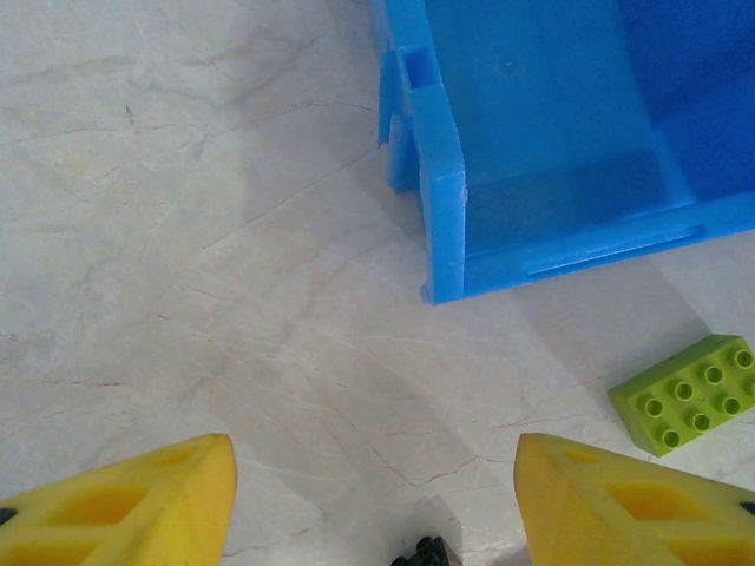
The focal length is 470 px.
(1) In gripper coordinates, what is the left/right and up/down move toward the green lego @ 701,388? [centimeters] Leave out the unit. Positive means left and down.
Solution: (-15.5, 6.6)
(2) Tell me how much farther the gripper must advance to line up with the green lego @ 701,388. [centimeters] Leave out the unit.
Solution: 10.4
